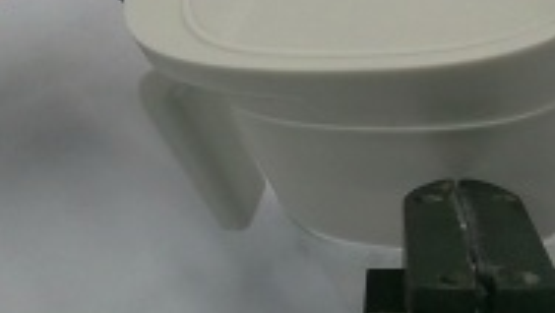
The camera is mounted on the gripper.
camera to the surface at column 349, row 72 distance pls The surface at column 349, row 72 sits about 106 mm away.
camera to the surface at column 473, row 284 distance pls The surface at column 473, row 284 sits about 75 mm away.
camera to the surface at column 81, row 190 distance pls The surface at column 81, row 190 sits about 274 mm away.
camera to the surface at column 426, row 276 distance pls The surface at column 426, row 276 sits about 78 mm away.
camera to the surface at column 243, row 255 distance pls The surface at column 243, row 255 sits about 222 mm away.
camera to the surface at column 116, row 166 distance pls The surface at column 116, row 166 sits about 276 mm away.
